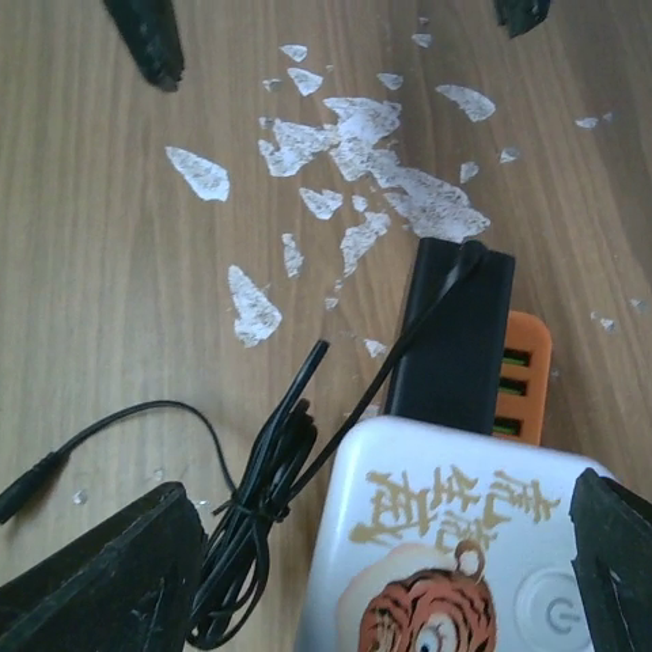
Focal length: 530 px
Operator: Would the orange power strip at (524, 372) need a longer hook than the tiger-sticker gadget at (425, 601) to pull it in to the camera?
Robot: yes
Operator: If this photo were rotated 90 degrees clockwise, would the tiger-sticker gadget at (425, 601) be below or above the orange power strip at (524, 372)?
Robot: above
Operator: If the camera pans left, will the orange power strip at (524, 372) drift toward the middle of the frame?
Robot: no
Operator: If the image were mirrored left-to-right, which side would the tiger-sticker gadget at (425, 601) be on relative to the power button at (552, 621), left or right?
Robot: right
Operator: Would a stick that only spans the distance from the camera to the orange power strip at (524, 372) be long enough to touch the power button at (552, 621) from the camera?
Robot: yes
Operator: If you crop this photo from the top edge downward, is the tiger-sticker gadget at (425, 601) the last of the two to be cut away, compared with the orange power strip at (524, 372)?
Robot: yes
